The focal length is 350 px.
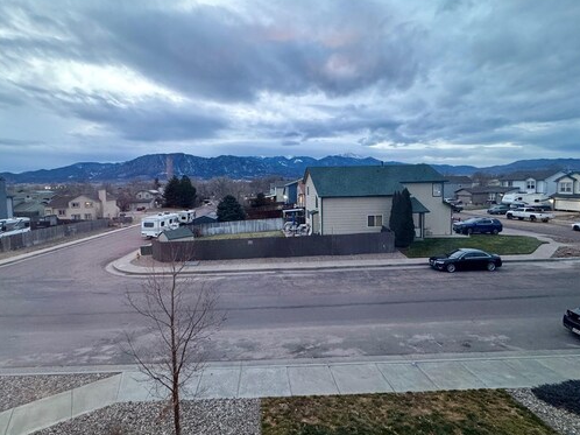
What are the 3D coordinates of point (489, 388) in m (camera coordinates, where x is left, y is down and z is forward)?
(-4.65, 4.03, 8.88)

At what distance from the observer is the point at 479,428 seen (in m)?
7.24

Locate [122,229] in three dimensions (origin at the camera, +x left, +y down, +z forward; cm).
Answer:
(2344, 166, 4650)

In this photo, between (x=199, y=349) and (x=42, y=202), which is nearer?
(x=199, y=349)

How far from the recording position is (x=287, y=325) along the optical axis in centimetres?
1318

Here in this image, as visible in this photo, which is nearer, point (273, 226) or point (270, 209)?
point (273, 226)

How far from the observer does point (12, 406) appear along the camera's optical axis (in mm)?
7951

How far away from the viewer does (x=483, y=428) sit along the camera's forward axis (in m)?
7.24

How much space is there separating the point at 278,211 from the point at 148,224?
679 inches

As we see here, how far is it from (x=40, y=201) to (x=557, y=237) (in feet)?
250

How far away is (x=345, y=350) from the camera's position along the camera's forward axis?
1110 centimetres

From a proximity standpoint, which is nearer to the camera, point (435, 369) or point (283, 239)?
point (435, 369)

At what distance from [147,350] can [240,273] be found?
36.7 ft

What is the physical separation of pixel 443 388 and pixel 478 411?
98 cm

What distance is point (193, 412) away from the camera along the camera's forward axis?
7.67 m

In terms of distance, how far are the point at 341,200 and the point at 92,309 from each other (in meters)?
20.3

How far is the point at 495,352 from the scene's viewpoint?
436 inches

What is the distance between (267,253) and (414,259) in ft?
33.6

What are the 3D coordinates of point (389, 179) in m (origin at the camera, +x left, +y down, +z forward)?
(-8.65, -3.43, 31.54)

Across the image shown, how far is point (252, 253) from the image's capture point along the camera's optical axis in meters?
26.1

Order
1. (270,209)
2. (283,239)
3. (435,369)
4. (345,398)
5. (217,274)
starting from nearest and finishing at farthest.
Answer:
1. (345,398)
2. (435,369)
3. (217,274)
4. (283,239)
5. (270,209)

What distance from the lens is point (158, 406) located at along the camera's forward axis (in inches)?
310

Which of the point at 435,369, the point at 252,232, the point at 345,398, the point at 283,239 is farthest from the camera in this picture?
the point at 252,232
